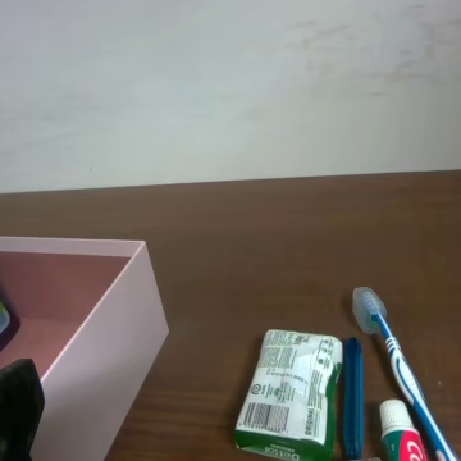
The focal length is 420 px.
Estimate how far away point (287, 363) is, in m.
0.274
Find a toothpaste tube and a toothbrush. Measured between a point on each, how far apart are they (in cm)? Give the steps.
Toothpaste tube: pixel (401, 436), depth ≈ 22.9 cm
Toothbrush: pixel (366, 305), depth ≈ 32.9 cm
Gap across the image ≈ 5.6 cm
Depth gap = 32.9 − 22.9 = 10.0 cm
Distance = √(gap across the image² + depth gap²) = √(5.6² + 10.0²) = 11.5 cm
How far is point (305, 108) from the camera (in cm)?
56.9
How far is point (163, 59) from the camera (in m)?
0.558
